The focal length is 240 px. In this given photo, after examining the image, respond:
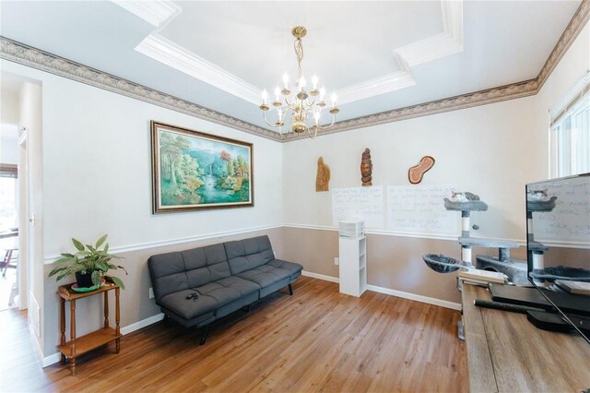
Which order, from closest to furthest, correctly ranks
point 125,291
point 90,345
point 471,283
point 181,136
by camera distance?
1. point 471,283
2. point 90,345
3. point 125,291
4. point 181,136

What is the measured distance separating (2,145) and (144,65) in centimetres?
382

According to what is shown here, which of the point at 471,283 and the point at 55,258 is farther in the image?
the point at 55,258

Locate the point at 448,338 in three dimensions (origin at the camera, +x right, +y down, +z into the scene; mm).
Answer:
(1546, 1425, 2367)

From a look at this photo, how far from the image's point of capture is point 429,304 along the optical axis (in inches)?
122

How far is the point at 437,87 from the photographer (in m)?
2.67

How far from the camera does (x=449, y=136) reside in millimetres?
2990

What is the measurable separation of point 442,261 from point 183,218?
3017 millimetres

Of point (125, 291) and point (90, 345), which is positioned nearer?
point (90, 345)

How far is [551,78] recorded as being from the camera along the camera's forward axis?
2.07 meters

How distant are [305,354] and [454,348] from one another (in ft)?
4.62

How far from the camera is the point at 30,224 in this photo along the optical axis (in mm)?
2363

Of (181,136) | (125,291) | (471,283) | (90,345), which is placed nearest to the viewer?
(471,283)

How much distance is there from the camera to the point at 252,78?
2.76 metres

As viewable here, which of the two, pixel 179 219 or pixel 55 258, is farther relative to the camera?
pixel 179 219

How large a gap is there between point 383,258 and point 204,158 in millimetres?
2932

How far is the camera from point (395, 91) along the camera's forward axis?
110 inches

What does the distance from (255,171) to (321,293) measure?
7.31 ft

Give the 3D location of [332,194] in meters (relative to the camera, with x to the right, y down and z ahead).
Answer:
(0.63, -0.04, 3.95)

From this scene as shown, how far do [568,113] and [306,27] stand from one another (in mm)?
2120

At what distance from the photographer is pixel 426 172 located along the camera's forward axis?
3119 mm

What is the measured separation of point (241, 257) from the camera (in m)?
3.38

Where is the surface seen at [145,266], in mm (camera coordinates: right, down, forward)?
(-1667, 775, 2615)
